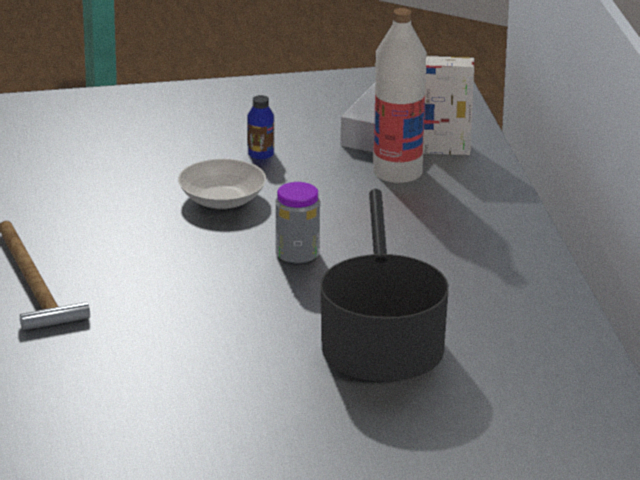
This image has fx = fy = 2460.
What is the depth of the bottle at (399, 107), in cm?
451.0
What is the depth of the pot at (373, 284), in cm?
385.5
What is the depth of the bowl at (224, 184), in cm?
430.5
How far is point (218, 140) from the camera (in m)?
4.51
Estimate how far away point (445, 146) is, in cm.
446.2
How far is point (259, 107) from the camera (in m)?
4.41
